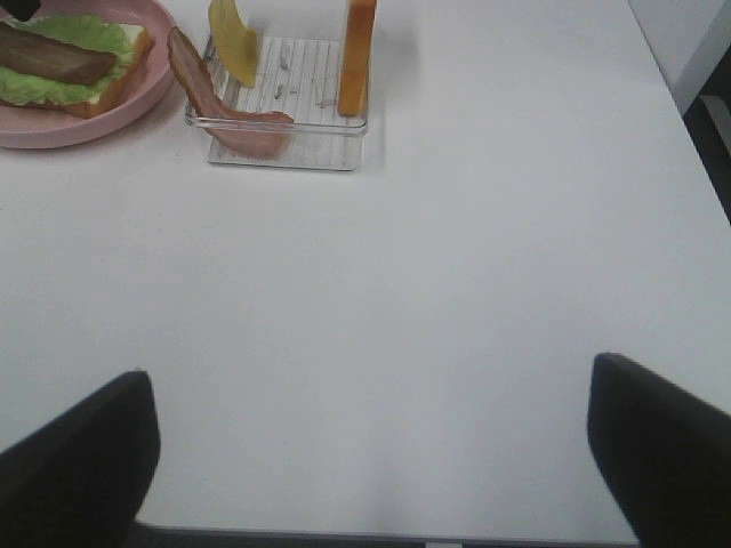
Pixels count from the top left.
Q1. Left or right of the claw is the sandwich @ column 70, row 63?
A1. From what I can see, left.

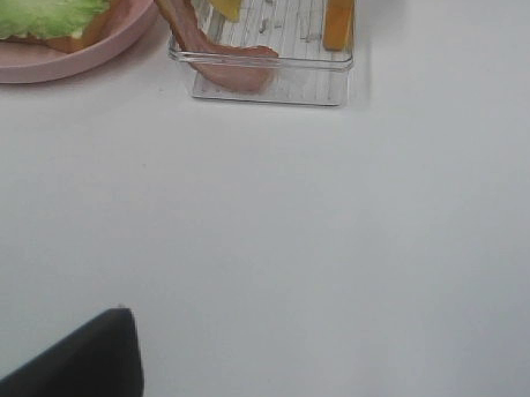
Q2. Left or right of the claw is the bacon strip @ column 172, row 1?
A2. From what I can see, left.

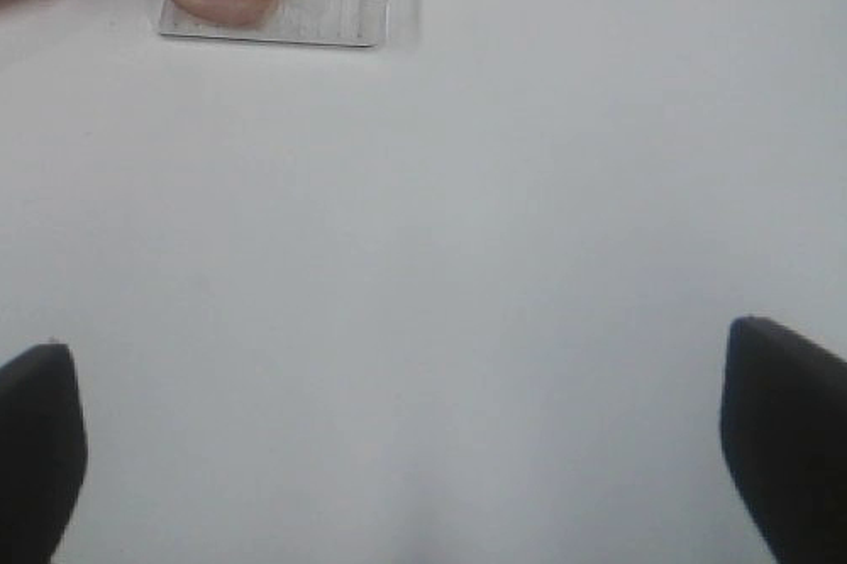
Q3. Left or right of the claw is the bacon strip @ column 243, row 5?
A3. From what I can see, left.

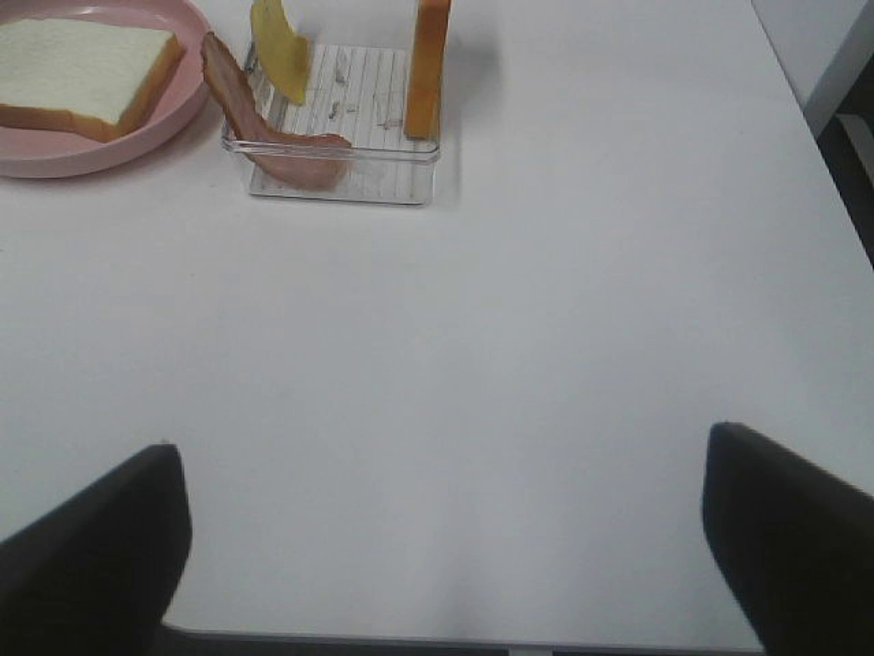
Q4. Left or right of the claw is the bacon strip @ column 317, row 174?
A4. From what I can see, left.

